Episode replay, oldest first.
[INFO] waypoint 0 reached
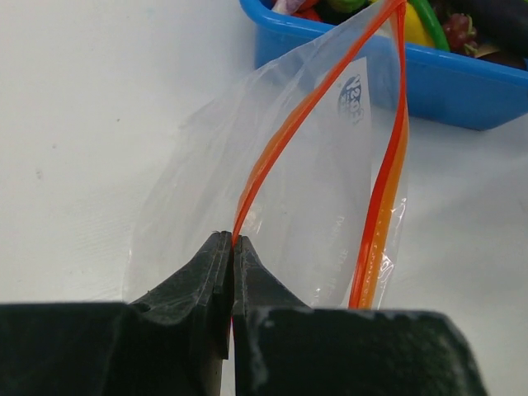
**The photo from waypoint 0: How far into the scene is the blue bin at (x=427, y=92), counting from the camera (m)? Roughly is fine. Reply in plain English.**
It's roughly 0.42 m from the lens.

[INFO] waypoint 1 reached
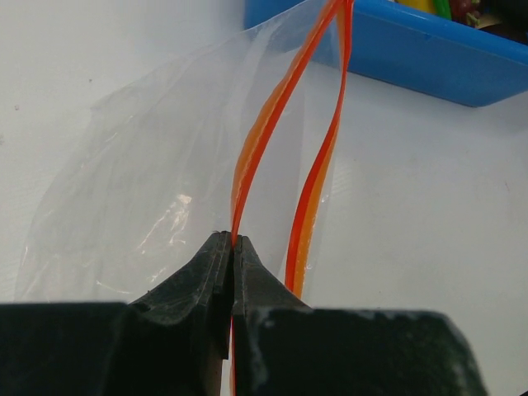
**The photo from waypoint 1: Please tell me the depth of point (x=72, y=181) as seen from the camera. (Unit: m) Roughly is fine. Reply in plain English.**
Depth: 0.33 m.

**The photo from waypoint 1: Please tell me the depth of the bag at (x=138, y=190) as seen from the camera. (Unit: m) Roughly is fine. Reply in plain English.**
Close to 0.35 m.

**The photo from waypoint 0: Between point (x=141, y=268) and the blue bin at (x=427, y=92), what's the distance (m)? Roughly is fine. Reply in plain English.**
It's about 0.37 m.

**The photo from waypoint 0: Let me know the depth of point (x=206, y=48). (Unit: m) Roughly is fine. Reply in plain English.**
The depth is 0.46 m.

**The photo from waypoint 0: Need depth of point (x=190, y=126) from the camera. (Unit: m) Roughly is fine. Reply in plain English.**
Roughly 0.42 m.

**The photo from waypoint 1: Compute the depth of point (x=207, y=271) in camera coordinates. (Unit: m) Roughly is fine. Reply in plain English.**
I'd say 0.10 m.

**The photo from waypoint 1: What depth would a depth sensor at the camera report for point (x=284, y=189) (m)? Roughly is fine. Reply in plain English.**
Depth: 0.39 m.

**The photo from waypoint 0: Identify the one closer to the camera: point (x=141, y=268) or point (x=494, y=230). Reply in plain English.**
Point (x=141, y=268) is closer.

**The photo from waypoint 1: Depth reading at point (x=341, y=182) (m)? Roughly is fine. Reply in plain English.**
I'd say 0.41 m.

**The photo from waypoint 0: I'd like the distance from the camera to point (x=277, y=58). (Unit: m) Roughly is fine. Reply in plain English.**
Maybe 0.46 m.

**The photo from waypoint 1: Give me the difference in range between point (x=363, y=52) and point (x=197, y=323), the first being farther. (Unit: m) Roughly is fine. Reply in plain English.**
Just about 0.33 m.

